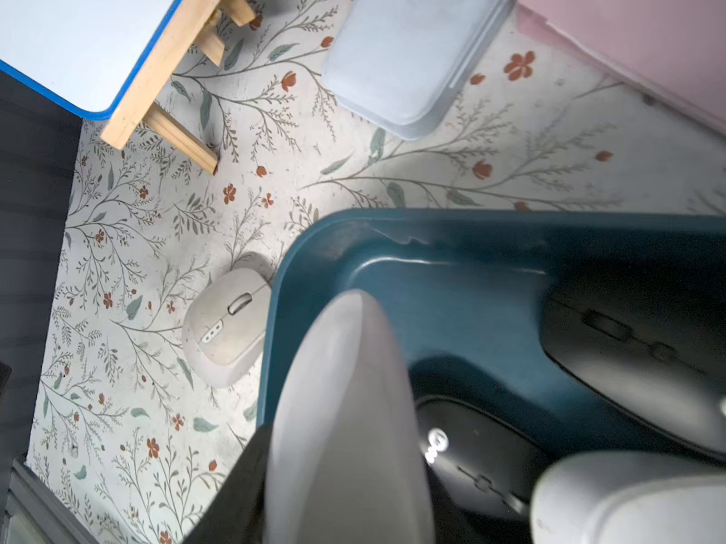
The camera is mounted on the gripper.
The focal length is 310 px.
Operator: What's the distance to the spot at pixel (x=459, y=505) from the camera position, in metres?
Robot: 0.163
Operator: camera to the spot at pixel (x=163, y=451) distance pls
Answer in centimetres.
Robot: 28.4
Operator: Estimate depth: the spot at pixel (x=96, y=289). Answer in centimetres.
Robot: 33.7
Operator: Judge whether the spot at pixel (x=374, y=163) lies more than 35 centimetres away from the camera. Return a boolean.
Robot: False
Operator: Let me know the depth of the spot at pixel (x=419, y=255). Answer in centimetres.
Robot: 19.9
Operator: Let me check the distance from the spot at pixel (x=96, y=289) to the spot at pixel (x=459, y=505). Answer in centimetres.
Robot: 41.6
